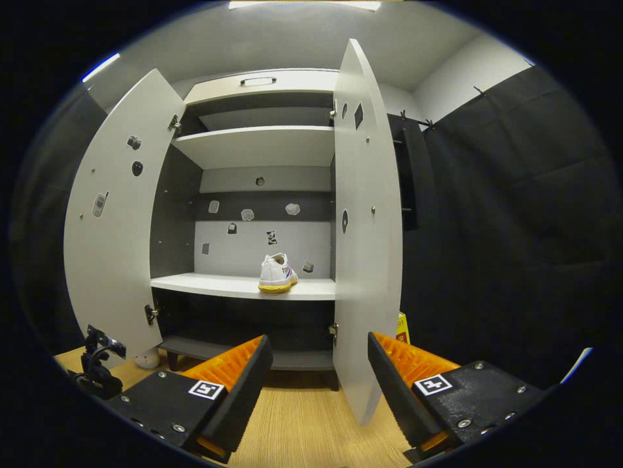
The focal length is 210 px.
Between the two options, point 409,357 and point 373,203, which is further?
point 373,203

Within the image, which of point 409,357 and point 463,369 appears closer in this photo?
point 463,369

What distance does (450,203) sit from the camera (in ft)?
2.73

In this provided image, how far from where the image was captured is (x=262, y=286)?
40.6 centimetres

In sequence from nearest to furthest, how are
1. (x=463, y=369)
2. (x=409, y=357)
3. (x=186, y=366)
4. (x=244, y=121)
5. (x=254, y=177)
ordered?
(x=463, y=369)
(x=409, y=357)
(x=186, y=366)
(x=244, y=121)
(x=254, y=177)

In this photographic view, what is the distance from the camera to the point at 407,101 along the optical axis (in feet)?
5.06

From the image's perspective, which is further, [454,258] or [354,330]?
[454,258]

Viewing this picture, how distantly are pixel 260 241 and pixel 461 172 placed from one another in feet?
3.16

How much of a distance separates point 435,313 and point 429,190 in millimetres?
689

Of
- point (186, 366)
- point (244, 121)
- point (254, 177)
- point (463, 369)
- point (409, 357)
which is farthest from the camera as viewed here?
point (254, 177)

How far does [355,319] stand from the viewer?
251 mm

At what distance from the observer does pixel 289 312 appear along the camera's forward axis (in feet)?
2.18

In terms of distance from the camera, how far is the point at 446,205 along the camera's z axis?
855 millimetres

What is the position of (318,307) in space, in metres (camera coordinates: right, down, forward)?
(0.025, 0.287, 0.670)

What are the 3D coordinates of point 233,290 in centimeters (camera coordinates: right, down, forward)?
(-17.9, 14.4, 43.4)

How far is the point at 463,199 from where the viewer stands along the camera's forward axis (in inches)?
29.60

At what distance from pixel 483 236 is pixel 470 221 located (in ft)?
0.34

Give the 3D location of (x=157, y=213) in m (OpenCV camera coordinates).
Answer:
(-0.416, -0.066, 0.444)

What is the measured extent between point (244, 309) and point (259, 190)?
0.49 m

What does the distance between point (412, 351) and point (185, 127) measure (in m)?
0.76

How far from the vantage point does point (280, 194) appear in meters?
0.74

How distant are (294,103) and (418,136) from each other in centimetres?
80.4

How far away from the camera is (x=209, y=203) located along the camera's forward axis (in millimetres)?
704
